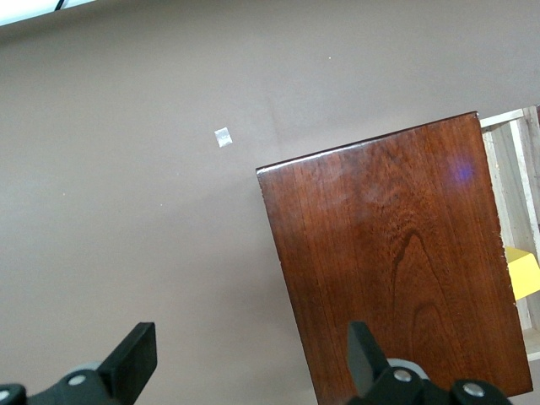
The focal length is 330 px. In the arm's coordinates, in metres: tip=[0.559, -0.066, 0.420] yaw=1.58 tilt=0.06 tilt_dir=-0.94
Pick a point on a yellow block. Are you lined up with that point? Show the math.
Yellow block: pixel (524, 269)
Where the gripper would land: (273, 236)
Gap right in the picture: about 0.324 m
Gap up in the picture: about -0.060 m
Picture right, in the arm's axes = (cos(yaw), sin(yaw)) = (cos(1.58), sin(1.58)) = (-0.009, 1.000)
Picture up, in the arm's axes = (-sin(yaw), cos(yaw)) = (-1.000, -0.009)
Move = gap right * picture right + gap up * picture up = 0.324 * (-0.009, 1.000) + (-0.060) * (-1.000, -0.009) = (0.057, 0.325) m
Target = tip + move = (0.559, -0.066) + (0.057, 0.325) = (0.616, 0.259) m
Distance to move = sqrt(0.057^2 + 0.325^2) = 0.330 m
Lined up (within 0.02 m)? 0.330 >= 0.02, so no
